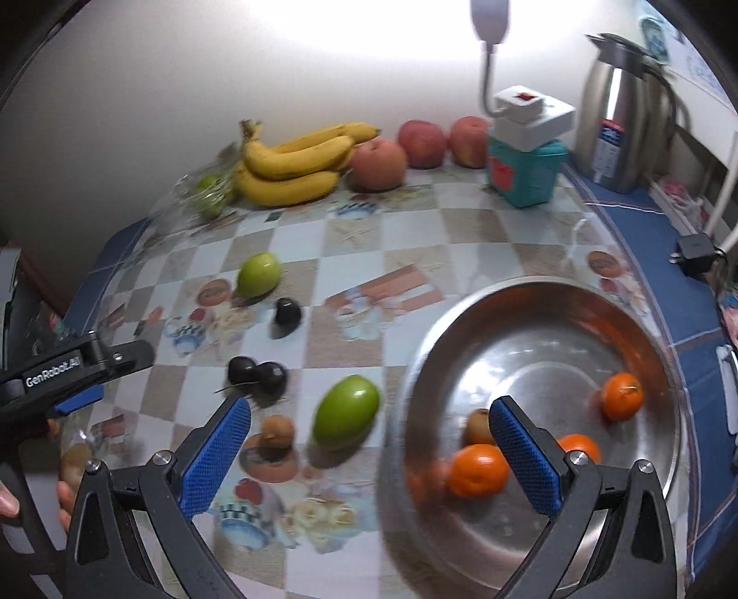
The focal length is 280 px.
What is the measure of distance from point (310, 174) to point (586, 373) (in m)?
0.384

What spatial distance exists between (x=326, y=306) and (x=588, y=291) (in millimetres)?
232

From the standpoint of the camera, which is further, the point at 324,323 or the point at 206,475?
the point at 324,323

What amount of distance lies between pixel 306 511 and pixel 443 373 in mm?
141

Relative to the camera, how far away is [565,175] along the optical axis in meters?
0.318

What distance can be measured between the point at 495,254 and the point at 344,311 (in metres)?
0.156

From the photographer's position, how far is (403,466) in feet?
0.472

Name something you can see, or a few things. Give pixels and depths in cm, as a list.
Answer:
- teal box [526,175]: 24.8 cm
- green fruit [346,417]: 16.7 cm
- steel bowl [607,331]: 17.5 cm
- small brown fruit [478,426]: 15.8 cm
- single plum [287,314]: 23.5 cm

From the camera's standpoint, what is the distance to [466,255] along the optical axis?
0.845 ft

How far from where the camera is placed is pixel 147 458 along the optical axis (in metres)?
0.193

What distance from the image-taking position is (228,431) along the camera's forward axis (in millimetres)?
86

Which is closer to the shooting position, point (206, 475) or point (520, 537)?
point (206, 475)

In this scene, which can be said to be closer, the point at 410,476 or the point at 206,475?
the point at 206,475

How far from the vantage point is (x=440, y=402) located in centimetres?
18.6

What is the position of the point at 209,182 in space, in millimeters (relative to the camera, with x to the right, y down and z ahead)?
(-294, -250, 422)

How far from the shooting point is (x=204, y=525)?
156 millimetres

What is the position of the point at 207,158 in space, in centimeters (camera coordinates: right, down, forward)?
(-31.4, -31.1, 42.5)

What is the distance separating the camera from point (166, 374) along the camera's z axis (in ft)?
0.807
